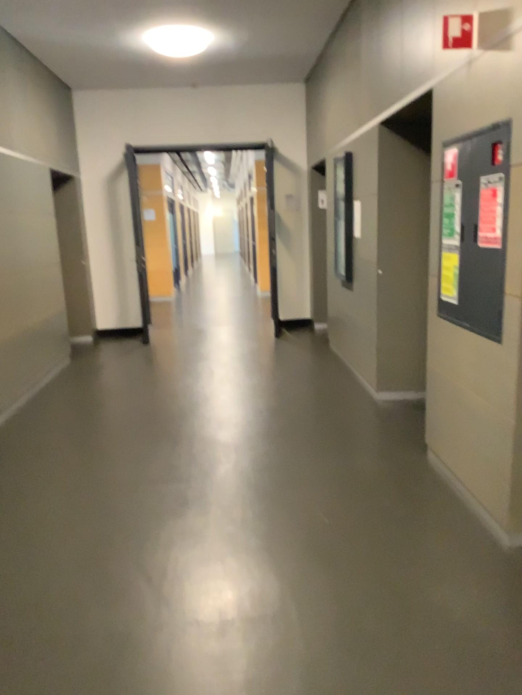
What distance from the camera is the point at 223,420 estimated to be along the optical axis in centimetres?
427

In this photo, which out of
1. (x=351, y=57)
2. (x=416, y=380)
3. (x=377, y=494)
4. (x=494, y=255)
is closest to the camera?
(x=494, y=255)

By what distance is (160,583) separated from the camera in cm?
234

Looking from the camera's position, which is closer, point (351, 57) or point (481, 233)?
point (481, 233)

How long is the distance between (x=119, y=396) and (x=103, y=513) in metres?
2.11

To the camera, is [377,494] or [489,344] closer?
[489,344]

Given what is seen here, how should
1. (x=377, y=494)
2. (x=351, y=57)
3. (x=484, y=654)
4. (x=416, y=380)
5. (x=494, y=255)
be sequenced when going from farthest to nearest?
(x=351, y=57) > (x=416, y=380) > (x=377, y=494) > (x=494, y=255) > (x=484, y=654)

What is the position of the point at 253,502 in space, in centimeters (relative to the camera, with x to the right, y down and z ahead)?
(-5, 82, 298)

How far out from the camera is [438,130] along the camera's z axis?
299cm

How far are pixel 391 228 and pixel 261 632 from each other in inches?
121

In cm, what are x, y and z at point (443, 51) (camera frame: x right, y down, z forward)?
(88, -142, 276)

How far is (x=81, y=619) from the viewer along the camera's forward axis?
84.6 inches

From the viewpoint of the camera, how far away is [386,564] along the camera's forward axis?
2.40m

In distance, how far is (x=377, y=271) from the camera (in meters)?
4.35

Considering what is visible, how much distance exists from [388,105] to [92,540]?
10.1 ft

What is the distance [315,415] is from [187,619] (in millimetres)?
2315

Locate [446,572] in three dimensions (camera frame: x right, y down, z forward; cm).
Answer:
(75, 93, 232)

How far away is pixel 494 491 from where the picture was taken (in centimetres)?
254

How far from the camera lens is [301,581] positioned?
2.31 meters

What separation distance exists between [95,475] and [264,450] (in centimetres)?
104

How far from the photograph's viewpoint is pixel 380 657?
6.25ft

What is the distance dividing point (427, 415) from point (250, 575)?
1.58 m

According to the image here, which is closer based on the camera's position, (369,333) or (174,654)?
(174,654)
